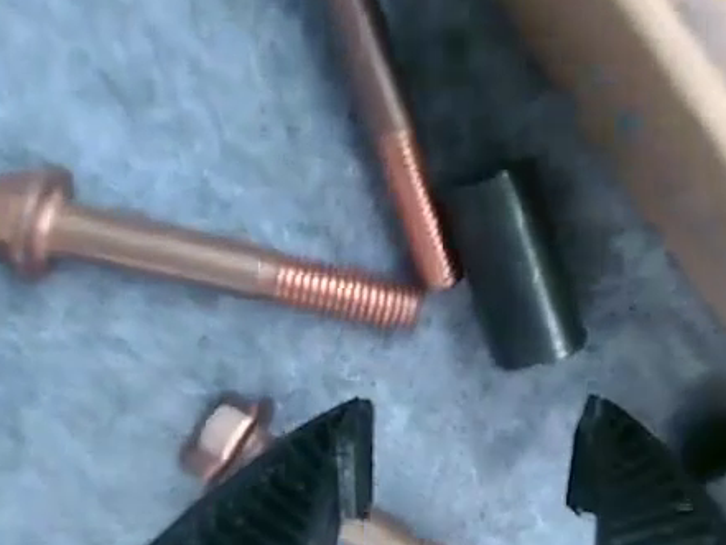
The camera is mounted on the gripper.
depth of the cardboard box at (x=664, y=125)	10 centimetres
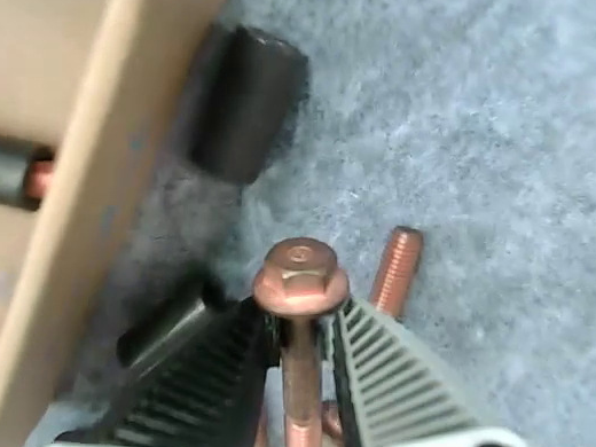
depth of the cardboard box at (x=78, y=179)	9 centimetres
